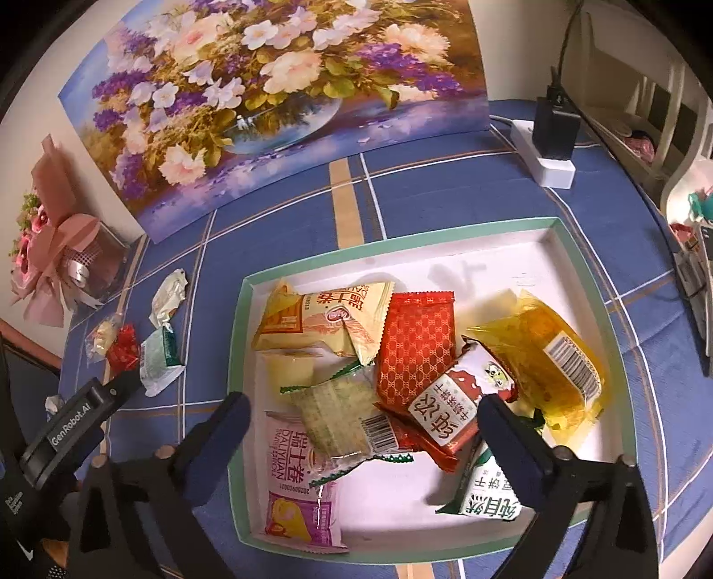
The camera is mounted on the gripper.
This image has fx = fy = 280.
For this photo, is the spot at (252, 139) or the tray at (592, 284) closer to the camera?
the tray at (592, 284)
Find the distance between the striped pack at (338, 414) and the camera. In cm, please.
15 centimeters
Quick one: depth of the spot at (201, 218)? In cm, please.
38 centimeters
Let me know the depth of the spot at (292, 444). In cm, please.
16 centimeters
I need the actual distance from the striped pack at (338, 414) to the spot at (223, 161), not the on-screen one. In cm, please.
37 centimeters
What distance is the spot at (355, 119) from the camera at? In cm, please.
29 centimeters
Depth of the spot at (237, 498) from the viewer? In cm, please.
16 centimeters
The spot at (189, 185) to the spot at (355, 119), how far? In cm, please.
27 centimeters
